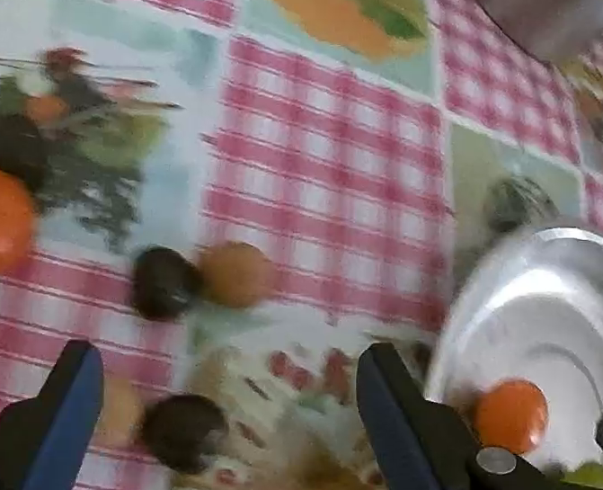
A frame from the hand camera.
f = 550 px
Taking depth into account, what's the distance between the spot at x=58, y=253 and the spot at x=182, y=156? Round it.
Answer: 0.06 meters.
depth from camera for the spot at x=475, y=253
Round it.
Answer: 0.27 meters.
From where the camera sits, does the spot at x=58, y=253 lie nearer than the spot at x=225, y=36? Write 1 for yes and 0 for no.
Answer: 1
